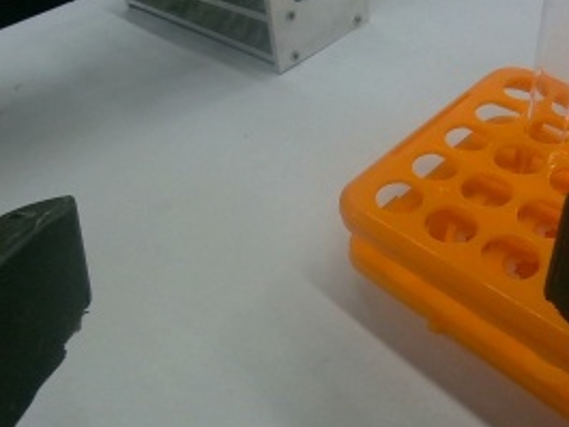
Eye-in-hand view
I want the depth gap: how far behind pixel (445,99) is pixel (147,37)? About 5.2 inches
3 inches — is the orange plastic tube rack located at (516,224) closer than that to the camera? No
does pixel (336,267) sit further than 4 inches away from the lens Yes
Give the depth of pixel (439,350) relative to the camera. About 7.2 inches
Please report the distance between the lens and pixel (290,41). About 13.4 inches
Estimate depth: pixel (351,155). About 10.7 inches
